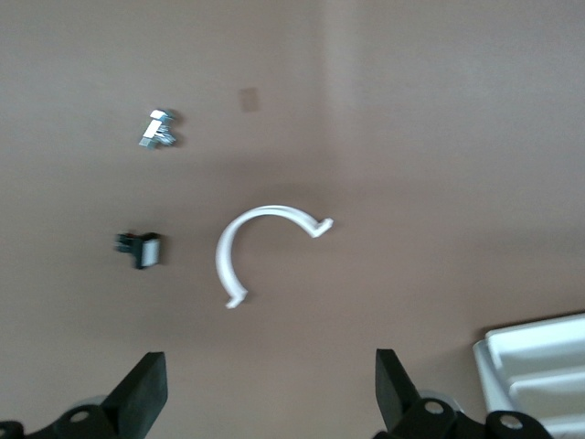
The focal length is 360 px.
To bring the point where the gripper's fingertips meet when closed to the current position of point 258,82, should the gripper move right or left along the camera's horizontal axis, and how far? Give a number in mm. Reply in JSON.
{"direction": "left", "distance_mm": 37}

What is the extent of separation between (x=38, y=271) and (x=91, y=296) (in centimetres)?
9.9

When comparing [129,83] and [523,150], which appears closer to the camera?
[523,150]

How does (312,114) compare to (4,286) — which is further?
(4,286)

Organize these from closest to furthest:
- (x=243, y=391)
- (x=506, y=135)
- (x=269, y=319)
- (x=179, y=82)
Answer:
1. (x=506, y=135)
2. (x=179, y=82)
3. (x=269, y=319)
4. (x=243, y=391)

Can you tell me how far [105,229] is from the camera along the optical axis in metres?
0.544

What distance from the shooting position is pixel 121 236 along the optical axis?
0.530m

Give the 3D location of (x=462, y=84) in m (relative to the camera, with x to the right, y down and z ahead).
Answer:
(0.198, -0.165, 0.419)

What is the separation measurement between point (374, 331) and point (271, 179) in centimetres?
27.1

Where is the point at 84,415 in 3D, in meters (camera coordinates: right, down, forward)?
(-0.062, 0.056, 0.103)

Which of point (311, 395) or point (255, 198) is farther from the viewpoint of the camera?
point (311, 395)

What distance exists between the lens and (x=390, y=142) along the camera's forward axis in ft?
1.472

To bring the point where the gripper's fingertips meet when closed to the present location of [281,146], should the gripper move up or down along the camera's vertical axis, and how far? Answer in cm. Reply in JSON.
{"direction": "up", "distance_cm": 16.4}

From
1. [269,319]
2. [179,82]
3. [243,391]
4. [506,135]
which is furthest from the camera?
[243,391]

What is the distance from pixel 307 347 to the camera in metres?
0.552

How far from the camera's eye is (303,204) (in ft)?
1.601

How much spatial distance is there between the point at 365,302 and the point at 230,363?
24.7 centimetres

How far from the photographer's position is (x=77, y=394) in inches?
25.64

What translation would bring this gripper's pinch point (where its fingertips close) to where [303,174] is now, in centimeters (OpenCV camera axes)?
(2.2, -12.8, 31.1)

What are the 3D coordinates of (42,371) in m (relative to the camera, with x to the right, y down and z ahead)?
(-0.466, 0.273, 0.647)

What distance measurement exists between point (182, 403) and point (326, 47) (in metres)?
0.614

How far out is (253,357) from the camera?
1.875ft

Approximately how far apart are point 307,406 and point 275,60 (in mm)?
529

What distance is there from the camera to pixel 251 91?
0.455 meters

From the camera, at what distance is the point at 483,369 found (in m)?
0.482

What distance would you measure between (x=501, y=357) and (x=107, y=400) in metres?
0.516

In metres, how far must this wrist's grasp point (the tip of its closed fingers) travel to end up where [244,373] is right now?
0.464
